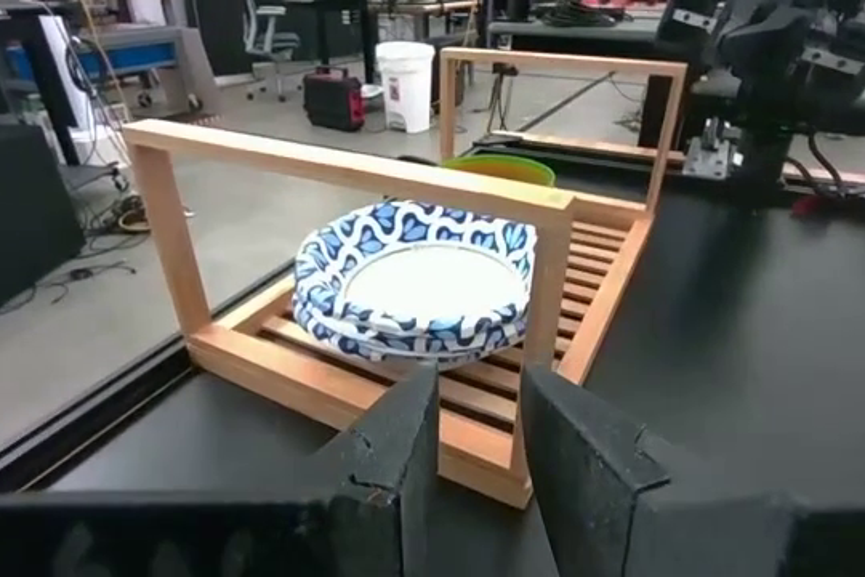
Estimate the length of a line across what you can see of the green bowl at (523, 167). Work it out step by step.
True span: about 10.6 cm
Edges: (453, 157), (554, 175)
Span in the image = sqrt((554 - 453)^2 + (175 - 157)^2) = 103 px
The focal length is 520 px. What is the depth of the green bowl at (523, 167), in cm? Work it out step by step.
Depth = focal length * true span / span in the image = 520 * 10.6 / 103 = 53.5 cm
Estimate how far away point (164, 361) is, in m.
0.353
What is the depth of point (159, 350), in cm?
36.0
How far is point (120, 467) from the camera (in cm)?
30.2
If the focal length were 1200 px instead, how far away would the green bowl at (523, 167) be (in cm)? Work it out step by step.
Depth = focal length * true span / span in the image = 1200 * 10.6 / 103 = 123.5 cm
